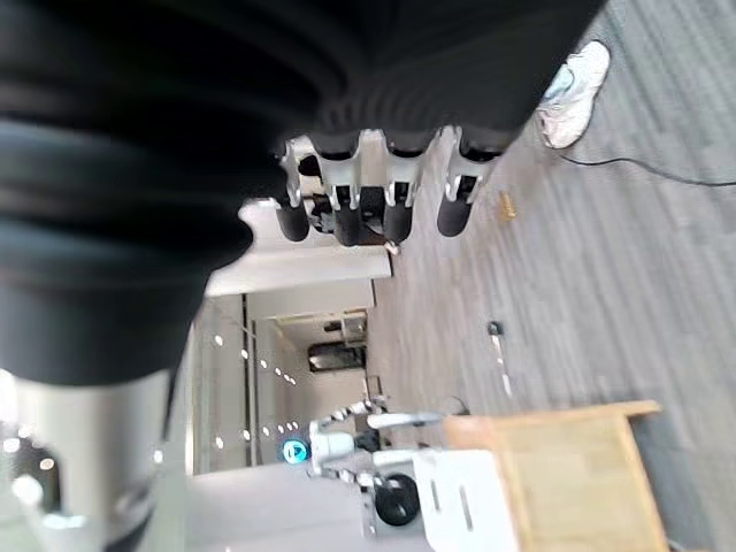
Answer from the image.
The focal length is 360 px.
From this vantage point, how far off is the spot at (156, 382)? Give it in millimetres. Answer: It's about 81 mm away.
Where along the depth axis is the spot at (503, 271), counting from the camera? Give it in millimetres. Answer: Looks like 1525 mm.
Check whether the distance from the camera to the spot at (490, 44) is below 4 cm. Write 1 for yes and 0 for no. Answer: 0
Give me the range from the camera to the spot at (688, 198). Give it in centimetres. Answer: About 74.3 cm.
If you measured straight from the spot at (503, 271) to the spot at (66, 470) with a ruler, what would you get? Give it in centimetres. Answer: roughly 161.4 cm
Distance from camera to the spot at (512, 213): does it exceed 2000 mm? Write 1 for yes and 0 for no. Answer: 0
